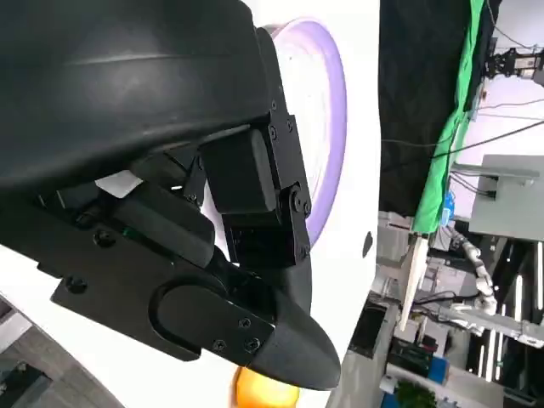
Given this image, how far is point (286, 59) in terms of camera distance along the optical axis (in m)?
0.248

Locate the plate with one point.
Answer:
(326, 128)

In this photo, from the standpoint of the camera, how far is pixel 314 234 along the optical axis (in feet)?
1.128
